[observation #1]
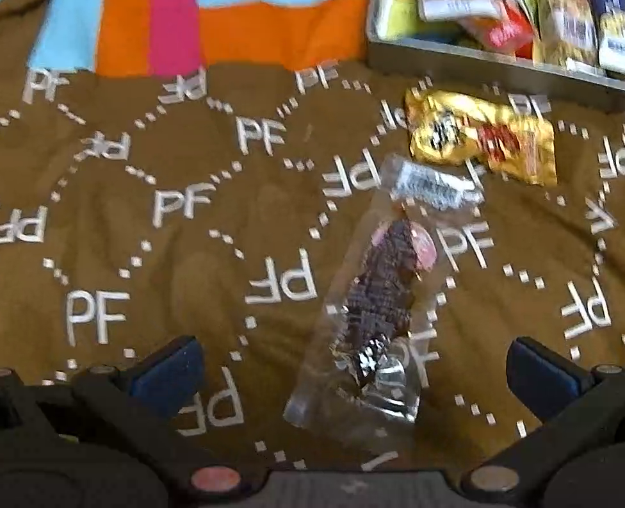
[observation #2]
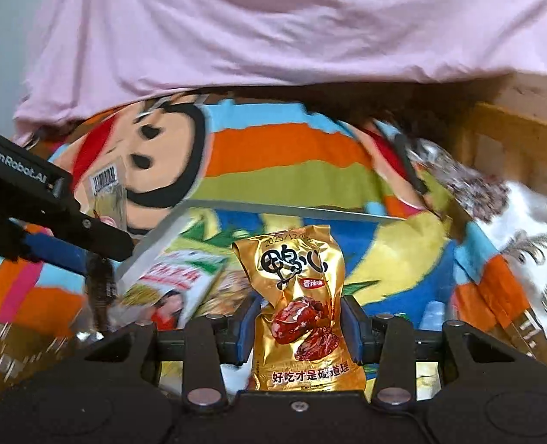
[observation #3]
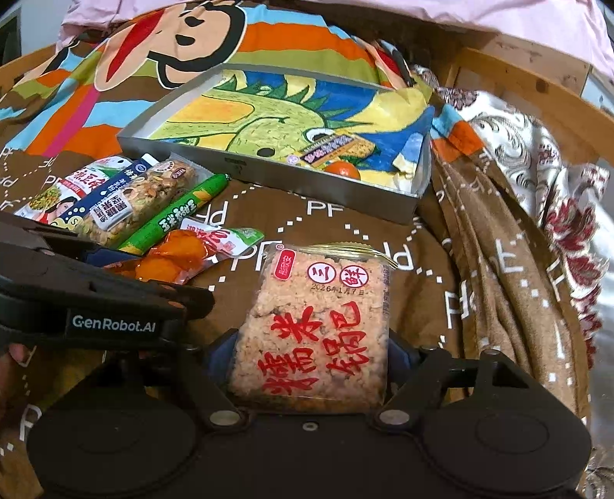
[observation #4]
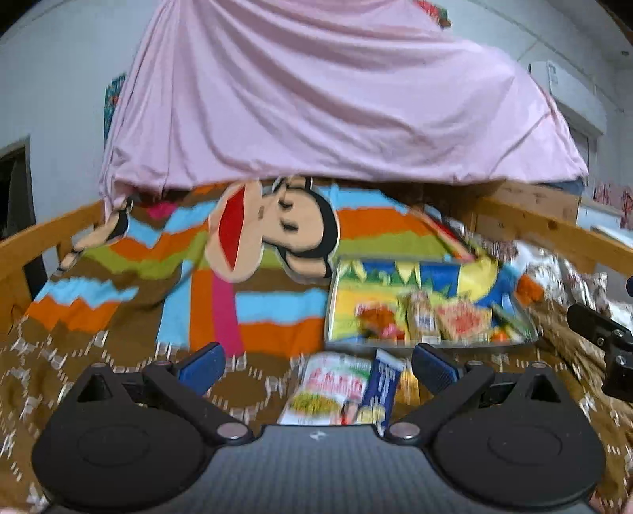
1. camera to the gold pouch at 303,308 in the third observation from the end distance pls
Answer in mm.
approx. 140 mm
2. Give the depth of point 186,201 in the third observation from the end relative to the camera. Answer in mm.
approx. 454 mm
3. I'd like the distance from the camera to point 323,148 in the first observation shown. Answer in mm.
approx. 275 mm
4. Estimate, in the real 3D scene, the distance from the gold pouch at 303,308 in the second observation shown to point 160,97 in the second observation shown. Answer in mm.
approx. 609 mm
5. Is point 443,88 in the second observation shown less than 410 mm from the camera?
no
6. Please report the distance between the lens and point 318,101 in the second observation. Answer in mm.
approx. 602 mm
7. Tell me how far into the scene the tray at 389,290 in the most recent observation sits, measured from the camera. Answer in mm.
approx. 565 mm
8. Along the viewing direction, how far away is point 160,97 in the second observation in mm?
approx. 610 mm
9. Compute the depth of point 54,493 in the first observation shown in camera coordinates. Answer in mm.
approx. 53 mm
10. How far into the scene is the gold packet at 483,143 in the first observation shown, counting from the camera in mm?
approx. 276 mm
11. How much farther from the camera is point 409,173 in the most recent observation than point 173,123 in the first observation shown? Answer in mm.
464 mm
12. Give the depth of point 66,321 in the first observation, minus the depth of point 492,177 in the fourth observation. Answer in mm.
-503 mm
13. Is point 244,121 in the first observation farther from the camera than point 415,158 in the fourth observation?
no
